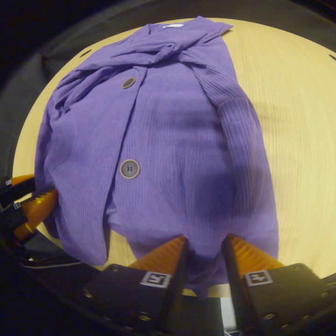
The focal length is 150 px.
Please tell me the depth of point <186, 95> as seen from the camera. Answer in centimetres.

13.2 centimetres, roughly.

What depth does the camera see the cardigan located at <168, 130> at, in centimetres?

Roughly 13.0 centimetres from the viewpoint.

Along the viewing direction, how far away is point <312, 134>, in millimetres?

101 millimetres, roughly.

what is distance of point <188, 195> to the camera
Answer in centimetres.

Point <188, 195> sits about 11.7 centimetres away.

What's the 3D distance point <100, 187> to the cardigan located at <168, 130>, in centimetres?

About 8.7 centimetres.

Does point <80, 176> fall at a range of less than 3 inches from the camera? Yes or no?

no

